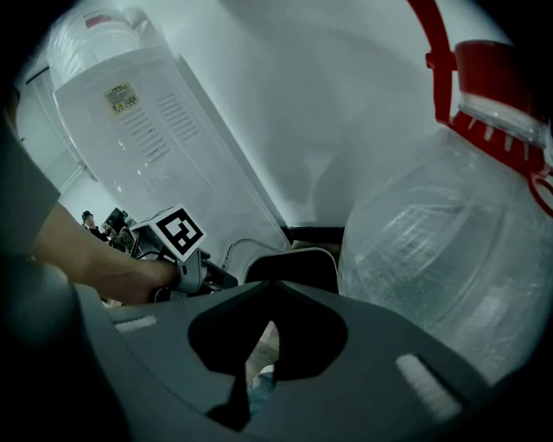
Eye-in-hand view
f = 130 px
Need the camera-distance difference: point (199,210) minus point (359,153). (in inches) Tell me briefly.
1.5 inches.
Find any container and give the pixel. If it isn't there, say 'NOT_FOUND'.
(293,268)
